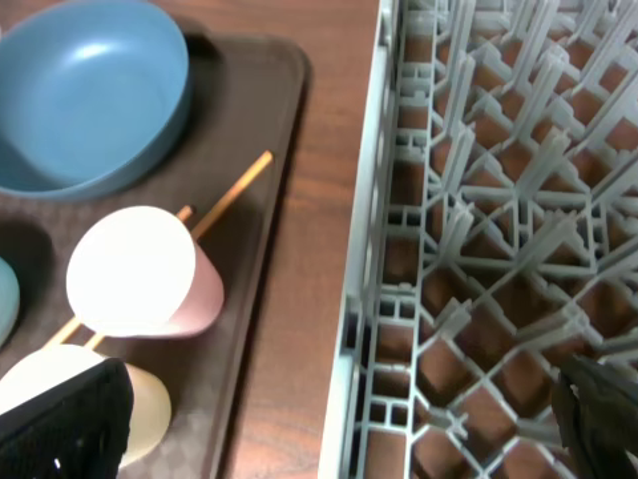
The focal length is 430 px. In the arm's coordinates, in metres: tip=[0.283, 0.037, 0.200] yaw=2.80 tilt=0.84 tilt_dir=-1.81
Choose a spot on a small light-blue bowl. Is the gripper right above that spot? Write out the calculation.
Small light-blue bowl: at (71, 112)
Spot straight below the gripper: (369, 413)
Gap right in the image ≈ -0.271 m
Gap up in the image ≈ 0.258 m
Image right, in the arm's axes = (cos(yaw), sin(yaw)) = (cos(2.80), sin(2.80)) = (-0.942, 0.335)
Image up, in the arm's axes = (-sin(yaw), cos(yaw)) = (-0.335, -0.942)
Move = gap right * image right + gap up * image up = -0.271 * (-0.942, 0.335) + 0.258 * (-0.335, -0.942) = (0.169, -0.334) m
Target = tip + move = (0.283, 0.037) + (0.169, -0.334) = (0.452, -0.297) m
Length of the move = sqrt(0.169^2 + (-0.334)^2) = 0.374 m
Lined up (within 0.02 m)? 0.374 >= 0.02, so no
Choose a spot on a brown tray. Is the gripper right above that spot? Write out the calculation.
Brown tray: at (249, 71)
Spot straight below the gripper: (369, 413)
Gap right in the image ≈ -0.105 m
Gap up in the image ≈ 0.294 m
Image right, in the arm's axes = (cos(yaw), sin(yaw)) = (cos(2.80), sin(2.80)) = (-0.942, 0.335)
Image up, in the arm's axes = (-sin(yaw), cos(yaw)) = (-0.335, -0.942)
Move = gap right * image right + gap up * image up = -0.105 * (-0.942, 0.335) + 0.294 * (-0.335, -0.942) = (0.000, -0.312) m
Target = tip + move = (0.283, 0.037) + (0.000, -0.312) = (0.283, -0.275) m
Length of the move = sqrt(0.000^2 + (-0.312)^2) = 0.312 m
Lined up (within 0.02 m)? 0.312 >= 0.02, so no
